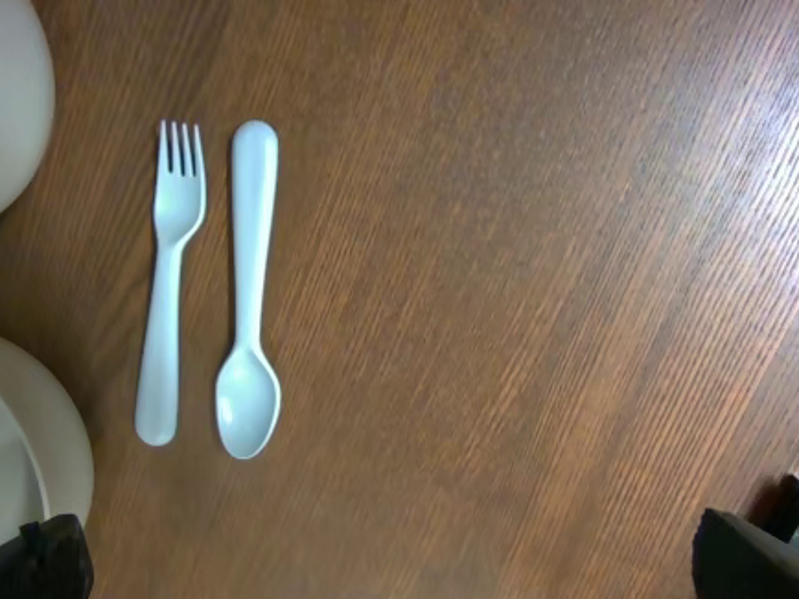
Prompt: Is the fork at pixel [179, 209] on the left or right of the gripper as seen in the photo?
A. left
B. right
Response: A.

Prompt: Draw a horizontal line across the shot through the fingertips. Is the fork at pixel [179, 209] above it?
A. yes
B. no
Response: A.

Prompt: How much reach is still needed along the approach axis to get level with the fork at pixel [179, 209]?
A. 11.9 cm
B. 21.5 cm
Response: B.

